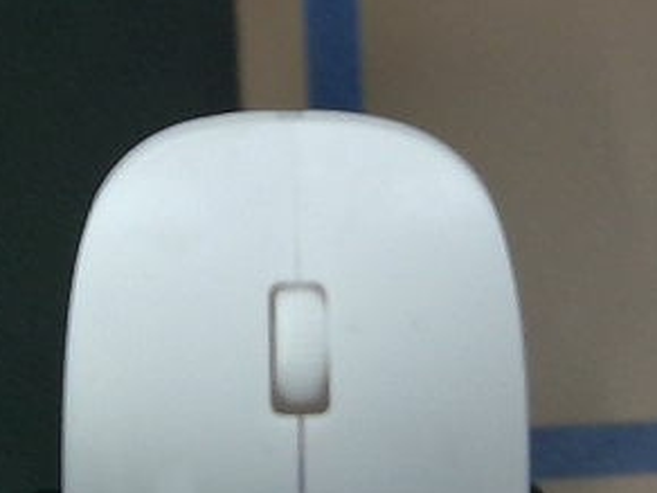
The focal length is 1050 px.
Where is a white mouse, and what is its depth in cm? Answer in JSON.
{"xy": [298, 467], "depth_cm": 13.2}
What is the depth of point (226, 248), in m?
0.134
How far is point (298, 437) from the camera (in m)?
0.132
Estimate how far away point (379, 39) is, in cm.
18.7
